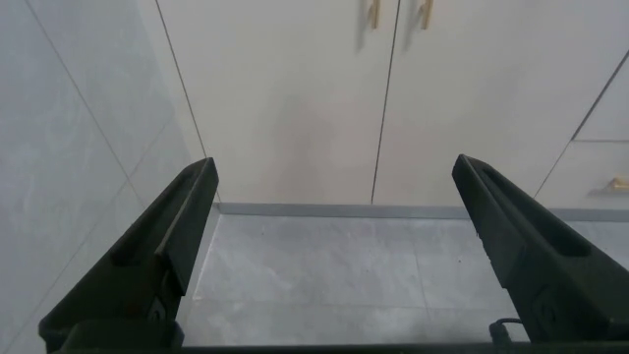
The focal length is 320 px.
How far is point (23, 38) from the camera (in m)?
0.346
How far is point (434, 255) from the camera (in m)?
0.858
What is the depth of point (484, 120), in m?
0.673
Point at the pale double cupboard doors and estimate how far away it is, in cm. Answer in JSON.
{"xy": [294, 98], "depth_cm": 65.1}
